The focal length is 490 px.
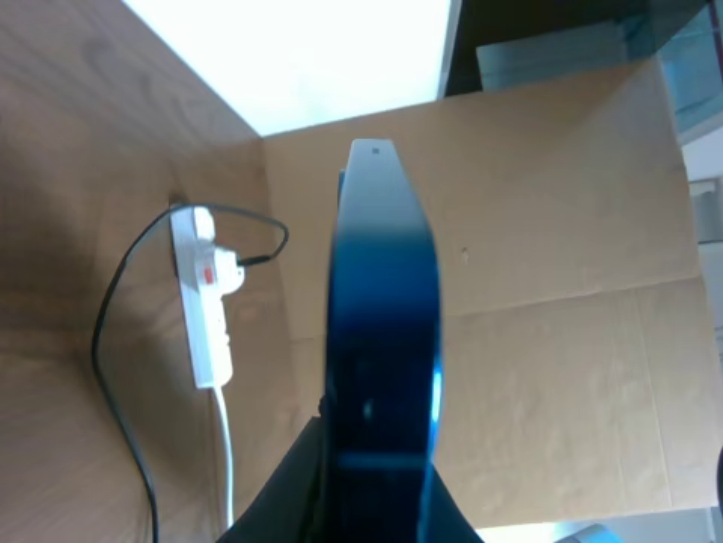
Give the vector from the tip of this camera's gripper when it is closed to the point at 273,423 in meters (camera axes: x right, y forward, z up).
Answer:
(-0.144, 0.710, -0.215)

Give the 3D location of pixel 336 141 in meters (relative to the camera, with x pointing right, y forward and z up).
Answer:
(-0.049, 0.979, 0.260)

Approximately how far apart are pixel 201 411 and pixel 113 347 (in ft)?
0.57

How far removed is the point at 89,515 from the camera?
34.9cm

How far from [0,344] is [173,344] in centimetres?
22.2

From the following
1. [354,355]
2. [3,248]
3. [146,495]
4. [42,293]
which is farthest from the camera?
[146,495]

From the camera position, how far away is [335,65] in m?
0.75

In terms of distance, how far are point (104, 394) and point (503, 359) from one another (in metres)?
0.72

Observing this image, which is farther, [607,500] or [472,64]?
[472,64]

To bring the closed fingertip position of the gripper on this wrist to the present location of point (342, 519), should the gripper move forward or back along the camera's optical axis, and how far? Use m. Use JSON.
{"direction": "back", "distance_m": 0.038}

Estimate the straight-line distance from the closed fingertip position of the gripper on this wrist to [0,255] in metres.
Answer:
0.31

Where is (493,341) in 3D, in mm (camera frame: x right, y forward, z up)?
(250, 926, -133)

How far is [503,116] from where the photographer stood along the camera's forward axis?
927 mm

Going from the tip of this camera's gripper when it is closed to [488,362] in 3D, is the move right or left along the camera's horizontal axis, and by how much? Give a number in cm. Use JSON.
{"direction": "right", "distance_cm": 24.2}

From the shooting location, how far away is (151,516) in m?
0.42

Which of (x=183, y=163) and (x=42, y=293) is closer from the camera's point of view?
(x=42, y=293)

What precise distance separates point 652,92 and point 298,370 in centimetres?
85.0

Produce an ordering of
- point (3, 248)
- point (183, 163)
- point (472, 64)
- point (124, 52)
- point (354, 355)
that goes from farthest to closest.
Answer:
point (472, 64), point (183, 163), point (124, 52), point (3, 248), point (354, 355)

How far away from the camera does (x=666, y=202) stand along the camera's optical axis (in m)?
0.88

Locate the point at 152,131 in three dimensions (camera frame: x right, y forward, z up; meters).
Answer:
(-0.230, 0.539, 0.154)

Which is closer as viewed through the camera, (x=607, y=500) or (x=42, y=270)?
(x=42, y=270)

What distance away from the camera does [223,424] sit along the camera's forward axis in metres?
0.58

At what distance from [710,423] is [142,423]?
3.064ft

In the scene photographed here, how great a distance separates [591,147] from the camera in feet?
2.96

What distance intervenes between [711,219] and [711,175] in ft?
0.86

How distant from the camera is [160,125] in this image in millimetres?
558

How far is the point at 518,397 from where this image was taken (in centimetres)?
91.7
